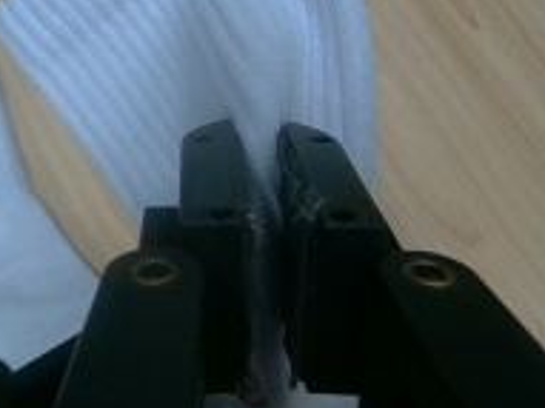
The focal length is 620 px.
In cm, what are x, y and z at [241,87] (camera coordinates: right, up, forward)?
(-0.6, 2.3, 11.8)

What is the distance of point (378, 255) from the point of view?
0.079 metres

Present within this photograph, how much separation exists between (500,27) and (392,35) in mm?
52

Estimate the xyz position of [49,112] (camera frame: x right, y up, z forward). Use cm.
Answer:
(-8.1, 3.3, 21.6)

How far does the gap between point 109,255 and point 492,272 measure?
14.4cm

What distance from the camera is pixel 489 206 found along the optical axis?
10.08 inches

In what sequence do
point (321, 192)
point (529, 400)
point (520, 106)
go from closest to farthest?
point (529, 400) < point (321, 192) < point (520, 106)

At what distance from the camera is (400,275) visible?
0.246ft

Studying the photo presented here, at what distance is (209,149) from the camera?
0.313ft

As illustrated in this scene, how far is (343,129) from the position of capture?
0.419ft

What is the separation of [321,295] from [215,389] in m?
0.019

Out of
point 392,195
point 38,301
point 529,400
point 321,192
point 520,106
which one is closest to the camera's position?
point 529,400

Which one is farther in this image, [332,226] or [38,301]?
[38,301]

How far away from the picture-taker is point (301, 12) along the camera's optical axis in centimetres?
12.4

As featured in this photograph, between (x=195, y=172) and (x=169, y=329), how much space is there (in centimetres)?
3.0

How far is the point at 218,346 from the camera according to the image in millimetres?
81

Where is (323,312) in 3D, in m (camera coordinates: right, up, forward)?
(0.006, -0.014, 0.081)

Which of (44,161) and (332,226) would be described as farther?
(44,161)

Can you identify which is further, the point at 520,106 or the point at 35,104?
the point at 520,106

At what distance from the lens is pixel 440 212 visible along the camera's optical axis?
25.0 cm

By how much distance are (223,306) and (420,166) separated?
7.31 inches

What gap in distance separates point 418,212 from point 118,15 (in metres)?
0.149

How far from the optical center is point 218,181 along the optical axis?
0.283ft
